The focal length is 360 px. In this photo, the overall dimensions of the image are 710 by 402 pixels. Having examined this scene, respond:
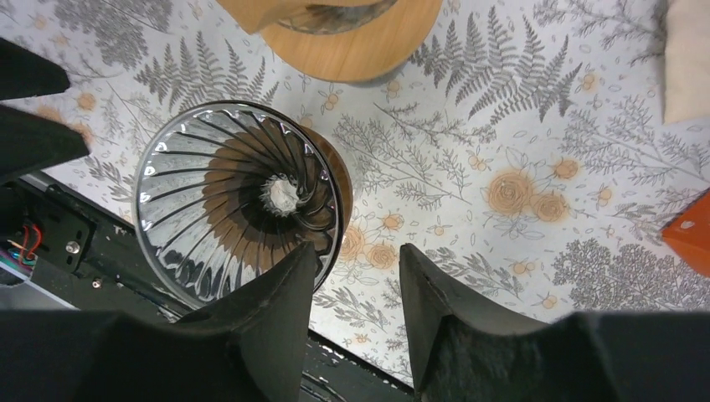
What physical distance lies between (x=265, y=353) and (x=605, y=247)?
381mm

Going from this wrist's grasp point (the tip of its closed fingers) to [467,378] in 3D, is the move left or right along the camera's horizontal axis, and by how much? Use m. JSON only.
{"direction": "right", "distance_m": 0.019}

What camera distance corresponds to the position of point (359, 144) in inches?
14.33

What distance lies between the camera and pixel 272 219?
0.792 feet

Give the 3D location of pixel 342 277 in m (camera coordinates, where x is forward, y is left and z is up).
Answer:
(0.389, 0.017, -0.078)

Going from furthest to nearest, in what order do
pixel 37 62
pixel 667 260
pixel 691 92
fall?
pixel 667 260
pixel 691 92
pixel 37 62

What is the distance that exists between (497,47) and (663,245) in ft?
0.813

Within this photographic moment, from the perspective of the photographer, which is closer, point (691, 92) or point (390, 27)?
point (390, 27)

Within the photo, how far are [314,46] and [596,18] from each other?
0.270 metres

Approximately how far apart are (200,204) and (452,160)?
238 millimetres

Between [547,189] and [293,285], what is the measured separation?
32.1 cm

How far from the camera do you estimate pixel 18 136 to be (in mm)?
138

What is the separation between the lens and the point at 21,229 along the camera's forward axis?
1.335ft

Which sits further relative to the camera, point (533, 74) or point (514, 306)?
point (514, 306)

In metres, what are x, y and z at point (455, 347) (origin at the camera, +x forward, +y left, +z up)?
(0.063, -0.017, -0.025)

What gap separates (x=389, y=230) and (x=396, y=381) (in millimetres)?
173

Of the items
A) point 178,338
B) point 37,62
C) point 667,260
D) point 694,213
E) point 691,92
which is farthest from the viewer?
point 667,260

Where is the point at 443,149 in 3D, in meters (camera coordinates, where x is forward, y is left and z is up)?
(0.355, -0.083, 0.054)

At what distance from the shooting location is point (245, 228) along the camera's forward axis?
0.762 feet

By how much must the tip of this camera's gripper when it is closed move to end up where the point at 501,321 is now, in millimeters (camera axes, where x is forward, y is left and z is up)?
(-80, -28, -4)

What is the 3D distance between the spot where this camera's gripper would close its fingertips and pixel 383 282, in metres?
0.245

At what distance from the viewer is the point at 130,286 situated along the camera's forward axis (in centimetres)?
42.0

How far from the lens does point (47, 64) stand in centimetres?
17.8

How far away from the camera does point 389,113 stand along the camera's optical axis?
1.166 ft

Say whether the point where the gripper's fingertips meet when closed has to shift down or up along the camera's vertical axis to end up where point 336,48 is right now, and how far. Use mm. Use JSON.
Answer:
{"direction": "up", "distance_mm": 111}

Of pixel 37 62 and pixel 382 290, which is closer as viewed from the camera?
pixel 37 62

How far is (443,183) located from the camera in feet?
1.181
